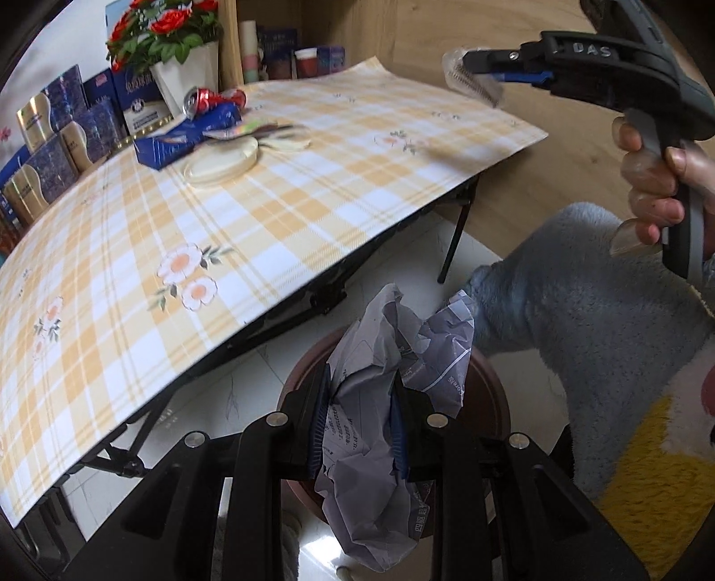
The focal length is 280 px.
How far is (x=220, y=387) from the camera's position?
23.59 inches

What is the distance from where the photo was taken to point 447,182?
244 millimetres

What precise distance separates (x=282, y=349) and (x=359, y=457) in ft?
1.941

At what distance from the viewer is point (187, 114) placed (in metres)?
0.307

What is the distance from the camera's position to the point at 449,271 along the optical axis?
830 mm

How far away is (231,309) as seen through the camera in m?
0.155

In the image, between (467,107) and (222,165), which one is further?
(467,107)

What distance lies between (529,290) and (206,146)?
437 millimetres

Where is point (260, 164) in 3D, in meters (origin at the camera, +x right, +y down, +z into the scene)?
(-0.101, -0.141, 0.256)

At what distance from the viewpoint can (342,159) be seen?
0.855 ft

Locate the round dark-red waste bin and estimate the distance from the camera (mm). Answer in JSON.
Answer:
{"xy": [486, 402], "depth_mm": 287}

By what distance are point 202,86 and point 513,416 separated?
1.123 metres

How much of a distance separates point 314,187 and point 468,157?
0.200 m

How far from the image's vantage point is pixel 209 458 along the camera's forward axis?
0.060 meters

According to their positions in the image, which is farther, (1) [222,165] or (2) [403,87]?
(2) [403,87]

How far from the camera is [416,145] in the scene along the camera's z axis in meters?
0.292

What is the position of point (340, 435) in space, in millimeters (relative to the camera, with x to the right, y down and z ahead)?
(-7, 61, 111)

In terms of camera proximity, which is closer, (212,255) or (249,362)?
(212,255)
